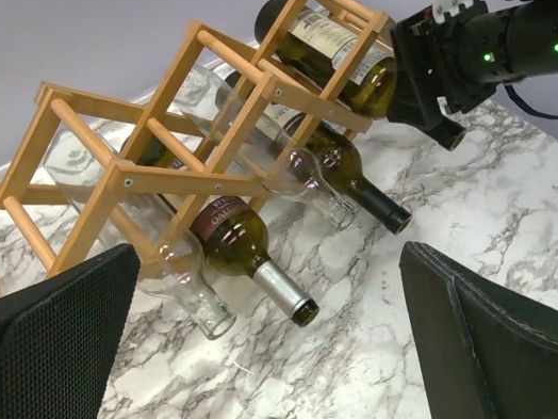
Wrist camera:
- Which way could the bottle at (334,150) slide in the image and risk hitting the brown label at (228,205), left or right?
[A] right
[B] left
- [B]
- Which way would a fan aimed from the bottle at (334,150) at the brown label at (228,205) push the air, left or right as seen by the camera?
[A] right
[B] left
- [B]
